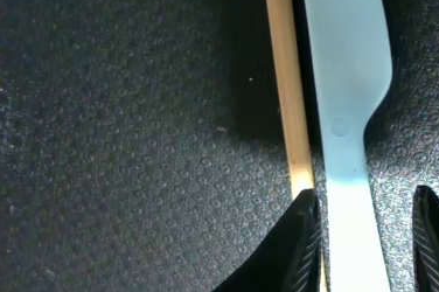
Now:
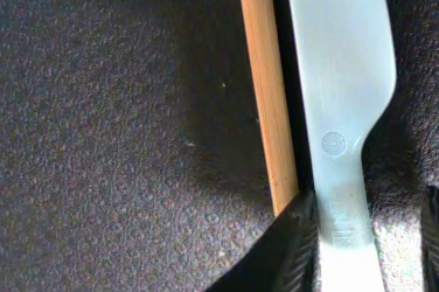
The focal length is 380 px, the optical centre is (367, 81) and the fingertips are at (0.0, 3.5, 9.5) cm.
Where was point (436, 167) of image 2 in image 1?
[427, 150]
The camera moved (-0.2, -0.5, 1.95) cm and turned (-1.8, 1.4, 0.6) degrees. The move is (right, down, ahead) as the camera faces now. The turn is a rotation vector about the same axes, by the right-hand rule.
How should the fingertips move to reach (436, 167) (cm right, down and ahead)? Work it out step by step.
In image 1: (427, 150)
Lens distortion: small
Without the rotation = (427, 150) rotated by (1.8, -1.4, -0.6) degrees = (418, 137)
Shift in y = 137 - 167 = -30 px
Pixels from centre = 137 - 81 = 56 px
Depth = (focal length × move down - pixels from centre × move ahead) / shift = (380 × (-0.5) - 56 × 1.95) / (-30) = (-190 - 109.2) / (-30) = -299.2 / (-30) = 10.0 cm
Right of the camera = (x - centre x) × depth / focal length = (436 - 367) × 10.0 / 380 = 1.8 cm
Down from the camera = (y - centre y) × depth / focal length = (167 - 81) × 10.0 / 380 = 2.3 cm
From the fingertips = (right, down, depth) - fingertips = (1.8, 2.3, 10.0) - (0.0, 3.5, 9.5) = (1.8, -1.2, 0.5) cm
Is that point where the fingertips would close? maybe
